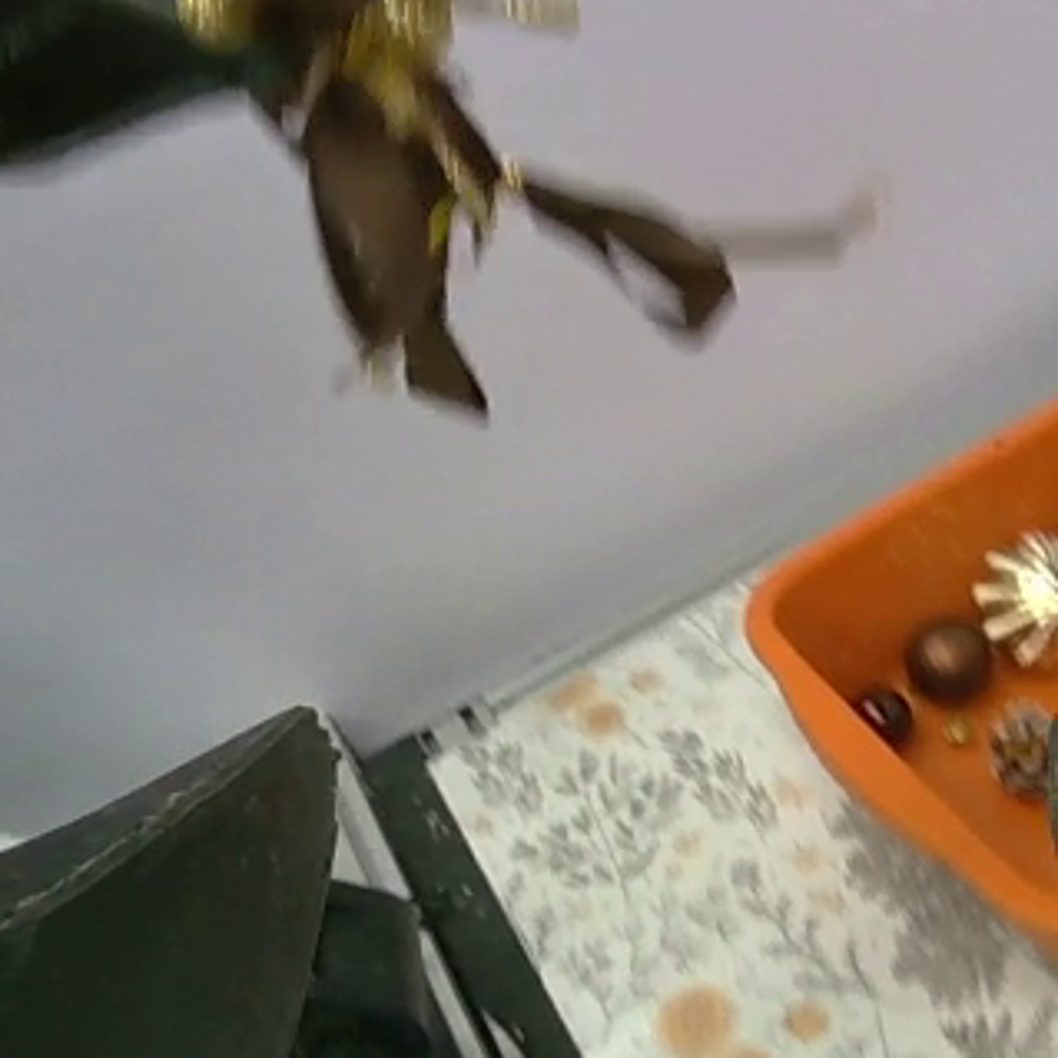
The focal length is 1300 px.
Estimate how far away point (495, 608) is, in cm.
88.8
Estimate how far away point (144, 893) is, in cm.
9.8
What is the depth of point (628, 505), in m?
0.90
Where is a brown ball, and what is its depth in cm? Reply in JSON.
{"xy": [946, 658], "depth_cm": 71.1}
